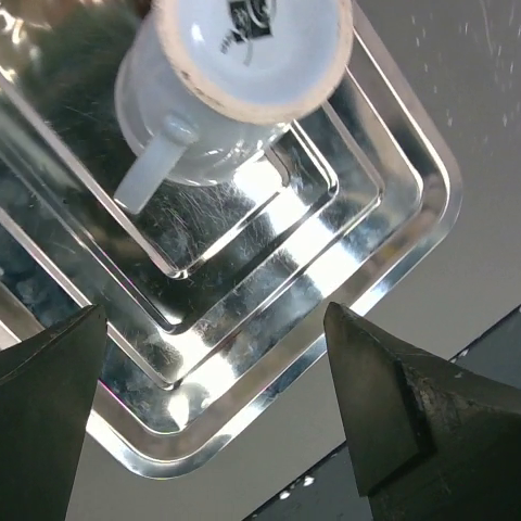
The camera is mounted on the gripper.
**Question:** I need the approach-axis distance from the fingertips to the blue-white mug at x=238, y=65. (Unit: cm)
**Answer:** 5.6

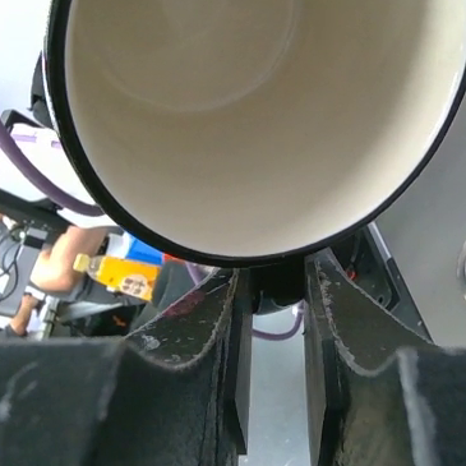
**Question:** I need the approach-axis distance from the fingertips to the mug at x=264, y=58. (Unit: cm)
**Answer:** 4.3

